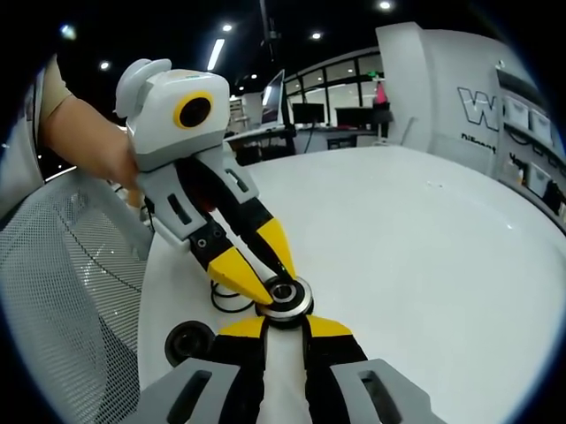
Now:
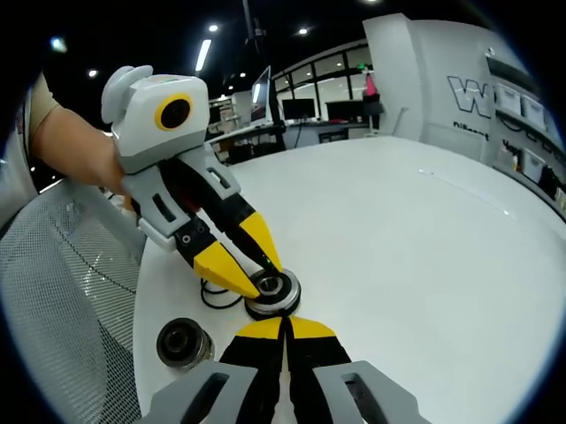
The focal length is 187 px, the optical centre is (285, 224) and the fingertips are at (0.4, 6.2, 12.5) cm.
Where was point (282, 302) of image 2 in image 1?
[295, 309]
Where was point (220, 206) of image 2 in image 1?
[238, 210]
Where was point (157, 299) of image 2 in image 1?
[165, 299]
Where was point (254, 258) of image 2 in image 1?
[269, 264]
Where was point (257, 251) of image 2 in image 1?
[273, 258]
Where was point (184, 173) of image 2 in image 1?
[201, 173]
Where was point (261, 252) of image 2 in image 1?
[276, 259]
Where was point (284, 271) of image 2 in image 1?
[297, 279]
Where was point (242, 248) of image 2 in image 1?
[258, 254]
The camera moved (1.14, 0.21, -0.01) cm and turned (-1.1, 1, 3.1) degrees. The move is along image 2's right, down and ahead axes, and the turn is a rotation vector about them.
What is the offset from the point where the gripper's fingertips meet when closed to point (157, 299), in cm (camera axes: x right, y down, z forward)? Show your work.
Same point in image 1: (165, 299)
Lens distortion: too large to triangulate
Depth by eye ≈ 14.4 cm
Right of the camera ≈ -12.7 cm
Down from the camera ≈ 7.6 cm
Offset = (right, down, depth) − fingertips = (-12.7, 7.6, 14.4) − (0.4, 6.2, 12.5) = (-13.1, 1.4, 1.9) cm
Would the fingertips close on that exact spot? no
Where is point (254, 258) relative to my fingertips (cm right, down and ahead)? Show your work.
Same point in image 1: (269, 264)
Lens distortion: small
Without the rotation = (269, 264) rotated by (1.1, -1, -3.1) degrees = (268, 261)
Parallax in x = 268 − 254 = 14 px
Pixels from centre = 268 − 285 = -17 px
Depth = (focal length × move right − pixels from centre × move ahead) ÷ parallax = (187 × 1.14 − (-17) × (-0.01)) ÷ 14 = (213.18 − 0.17) ÷ 14 = 213.01 ÷ 14 = 15.2 cm
Right of the camera = (x − centre x) × depth ÷ focal length = (254 − 285) × 15.2 ÷ 187 = -2.5 cm
Down from the camera = (y − centre y) × depth ÷ focal length = (258 − 224) × 15.2 ÷ 187 = 2.8 cm
Offset = (right, down, depth) − fingertips = (-2.5, 2.8, 15.2) − (0.4, 6.2, 12.5) = (-2.9, -3.4, 2.7) cm
Would the fingertips close on that exact spot? no
